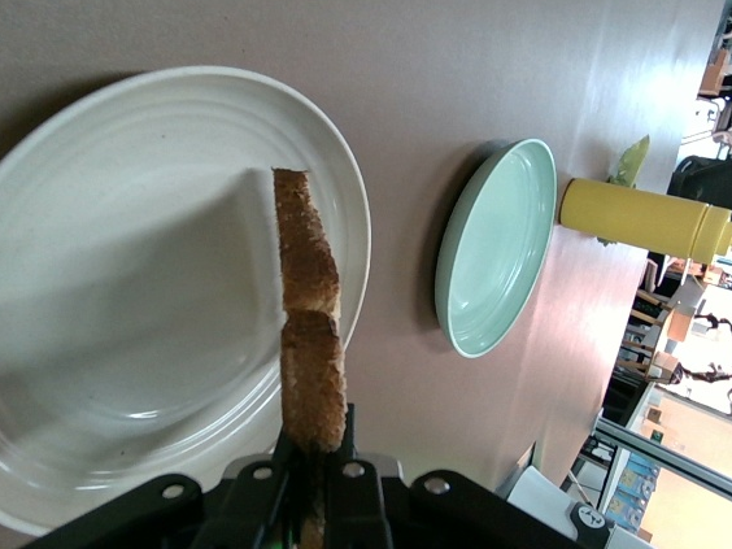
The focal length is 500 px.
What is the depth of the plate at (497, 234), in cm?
43.8
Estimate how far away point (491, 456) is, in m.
0.69
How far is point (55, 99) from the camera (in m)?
0.17
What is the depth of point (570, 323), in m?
0.85
